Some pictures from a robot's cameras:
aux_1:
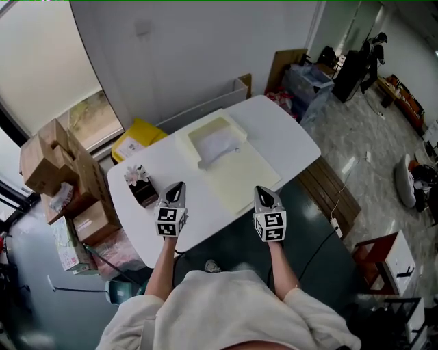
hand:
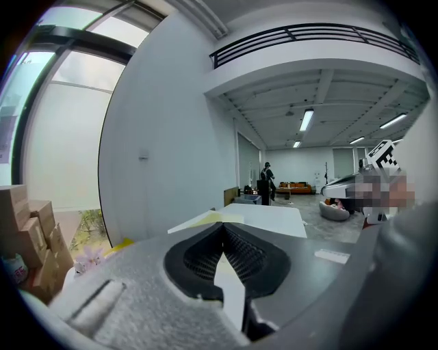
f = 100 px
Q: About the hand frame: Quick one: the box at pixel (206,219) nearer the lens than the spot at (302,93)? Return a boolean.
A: true
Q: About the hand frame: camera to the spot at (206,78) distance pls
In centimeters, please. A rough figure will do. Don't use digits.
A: one hundred forty-two centimetres
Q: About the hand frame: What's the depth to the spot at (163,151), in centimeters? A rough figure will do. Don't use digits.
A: ninety-six centimetres
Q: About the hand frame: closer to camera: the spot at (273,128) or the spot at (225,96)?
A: the spot at (225,96)
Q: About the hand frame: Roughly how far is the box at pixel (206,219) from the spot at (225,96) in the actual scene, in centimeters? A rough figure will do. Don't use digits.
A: two hundred twenty-six centimetres
